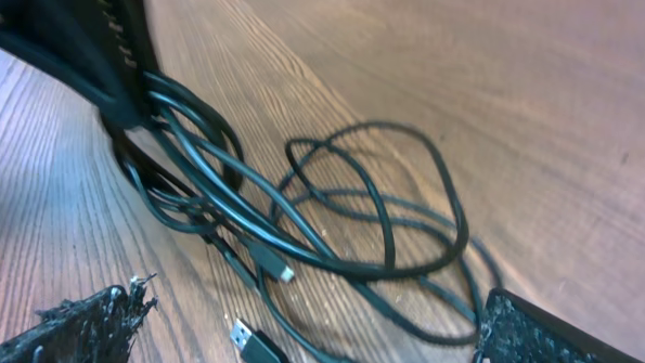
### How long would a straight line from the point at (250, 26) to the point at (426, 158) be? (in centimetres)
35.3

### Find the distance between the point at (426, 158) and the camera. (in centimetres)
27.4

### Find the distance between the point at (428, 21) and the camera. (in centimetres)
42.8

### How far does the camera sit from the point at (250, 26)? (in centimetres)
49.6

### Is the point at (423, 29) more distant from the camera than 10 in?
Yep.

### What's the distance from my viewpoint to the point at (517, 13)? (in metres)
0.411

